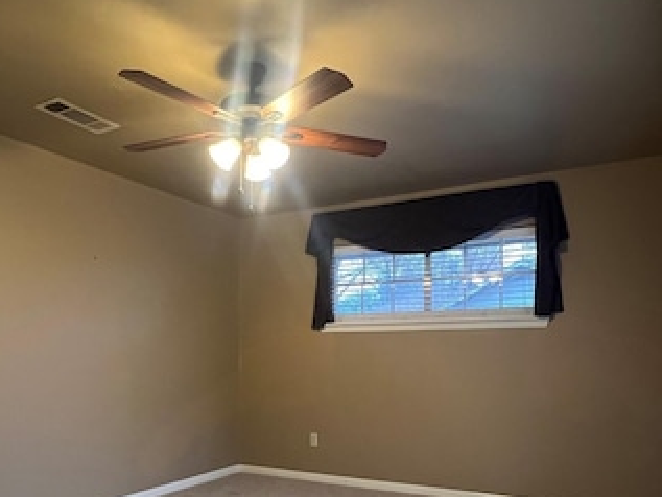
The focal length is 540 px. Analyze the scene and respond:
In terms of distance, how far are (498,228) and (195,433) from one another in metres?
2.91

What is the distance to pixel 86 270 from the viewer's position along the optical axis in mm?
3736

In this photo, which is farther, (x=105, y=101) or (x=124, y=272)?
(x=124, y=272)

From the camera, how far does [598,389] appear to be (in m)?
3.61

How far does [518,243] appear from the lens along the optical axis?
4.07 m

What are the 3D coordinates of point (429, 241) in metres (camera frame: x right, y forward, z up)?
(0.75, 4.24, 0.01)

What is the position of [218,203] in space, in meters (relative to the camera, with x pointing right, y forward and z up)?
(-0.97, 4.79, 0.33)

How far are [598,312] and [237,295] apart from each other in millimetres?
3044

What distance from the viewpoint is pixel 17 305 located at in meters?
3.30

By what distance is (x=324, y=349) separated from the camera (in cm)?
462

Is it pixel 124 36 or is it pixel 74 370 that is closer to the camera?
pixel 124 36

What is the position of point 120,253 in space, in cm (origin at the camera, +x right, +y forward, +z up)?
(-153, 399, -7)

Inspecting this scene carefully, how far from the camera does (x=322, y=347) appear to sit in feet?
15.2

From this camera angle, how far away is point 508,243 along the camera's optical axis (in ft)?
13.5

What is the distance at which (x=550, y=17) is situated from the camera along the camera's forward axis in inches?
88.2

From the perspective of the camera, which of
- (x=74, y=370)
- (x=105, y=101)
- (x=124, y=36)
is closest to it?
(x=124, y=36)

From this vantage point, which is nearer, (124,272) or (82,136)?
(82,136)

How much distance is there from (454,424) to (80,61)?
3280 millimetres

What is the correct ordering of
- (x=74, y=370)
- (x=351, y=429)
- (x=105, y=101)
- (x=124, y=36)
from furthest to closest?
1. (x=351, y=429)
2. (x=74, y=370)
3. (x=105, y=101)
4. (x=124, y=36)

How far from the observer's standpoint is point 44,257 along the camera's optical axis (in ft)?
11.5

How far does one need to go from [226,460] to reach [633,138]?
12.9ft

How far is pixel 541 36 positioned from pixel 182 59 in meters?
1.48

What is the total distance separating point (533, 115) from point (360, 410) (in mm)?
2541
